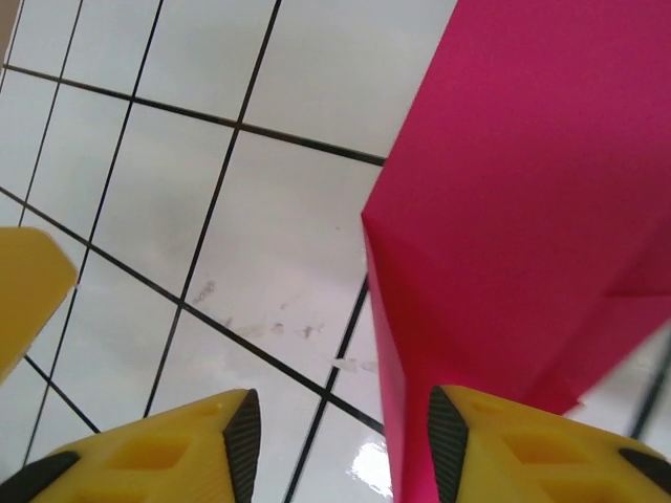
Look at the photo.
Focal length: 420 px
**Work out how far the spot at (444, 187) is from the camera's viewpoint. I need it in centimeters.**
15.3 centimeters

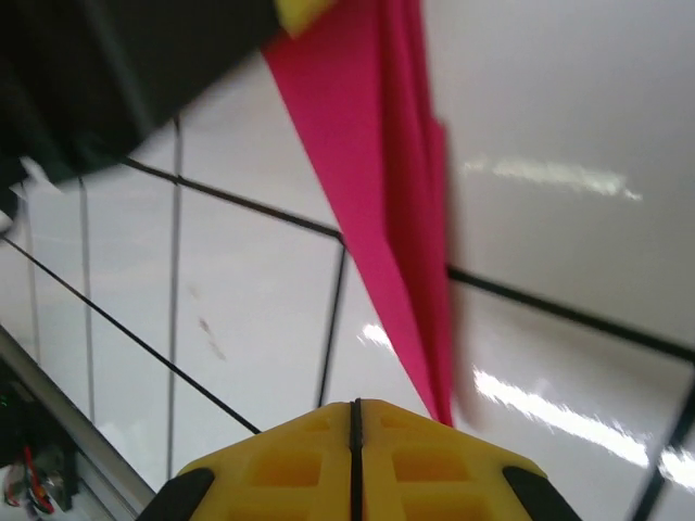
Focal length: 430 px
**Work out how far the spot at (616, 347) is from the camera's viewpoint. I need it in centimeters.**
10.2 centimeters

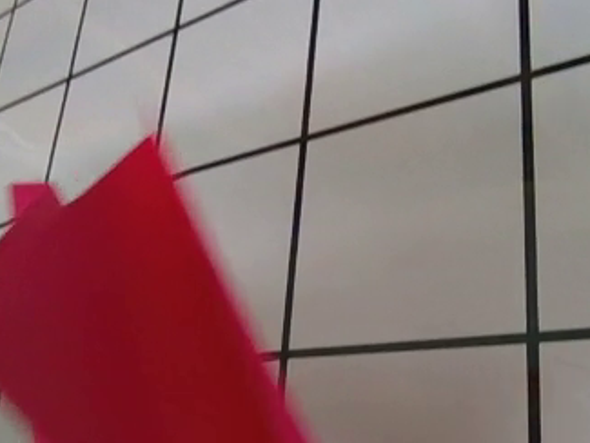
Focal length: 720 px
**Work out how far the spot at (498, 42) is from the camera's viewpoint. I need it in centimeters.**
29.0 centimeters

